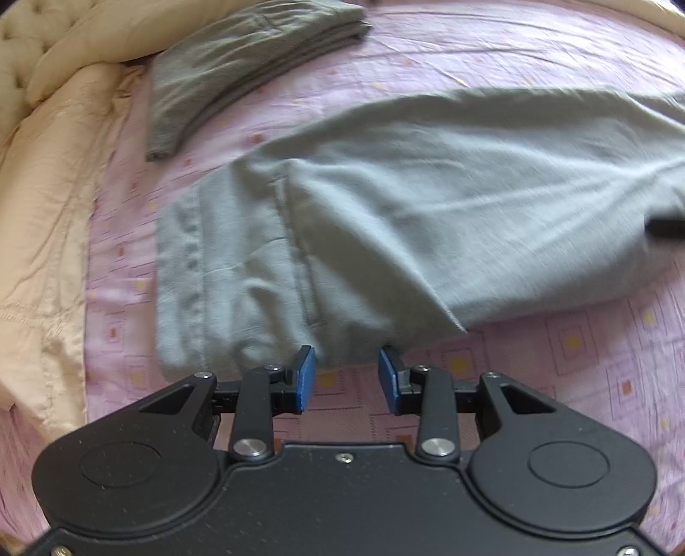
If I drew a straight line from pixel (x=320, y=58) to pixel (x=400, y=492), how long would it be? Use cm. It's about 38.2 cm.
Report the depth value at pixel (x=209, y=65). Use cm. Roughly 28.1 cm.
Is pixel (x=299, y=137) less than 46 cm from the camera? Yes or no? yes
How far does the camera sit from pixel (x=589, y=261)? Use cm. About 14.0 cm from the camera.
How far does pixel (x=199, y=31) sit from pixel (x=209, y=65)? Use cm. Close to 15.7 cm.
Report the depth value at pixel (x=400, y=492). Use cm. The depth is 4.9 cm.
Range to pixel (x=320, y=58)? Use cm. Maybe 29.8 cm.
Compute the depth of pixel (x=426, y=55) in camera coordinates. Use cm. Roughly 27.1 cm.
